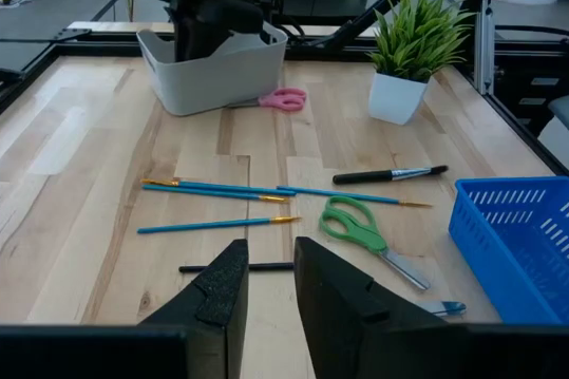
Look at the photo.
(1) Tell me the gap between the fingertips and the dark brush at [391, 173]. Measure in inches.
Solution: Approximately 12.8 in.
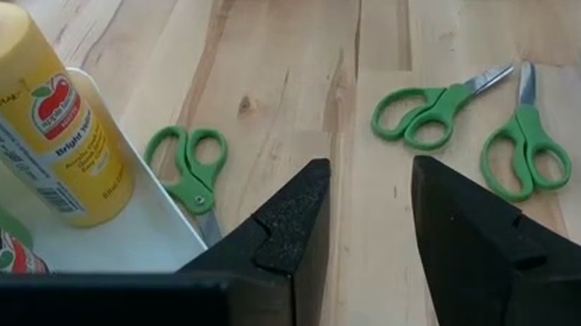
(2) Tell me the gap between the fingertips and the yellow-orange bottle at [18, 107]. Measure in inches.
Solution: Approximately 6.7 in.
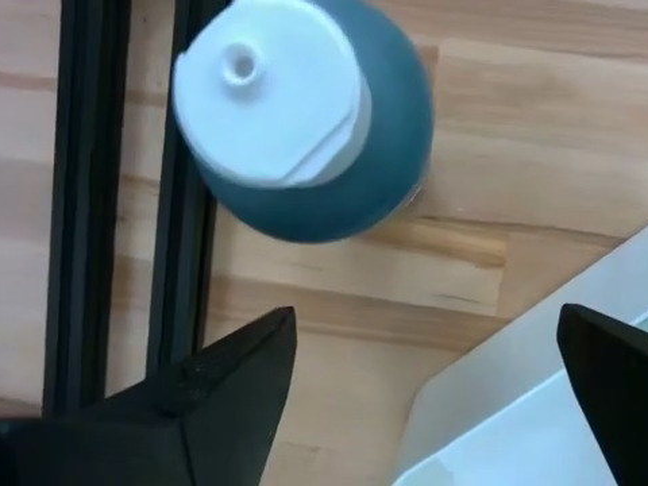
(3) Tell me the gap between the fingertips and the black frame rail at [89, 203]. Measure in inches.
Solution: Approximately 7.5 in.
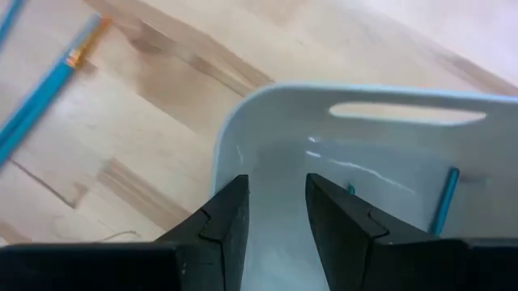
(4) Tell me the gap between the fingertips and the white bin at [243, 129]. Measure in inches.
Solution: Approximately 2.6 in.
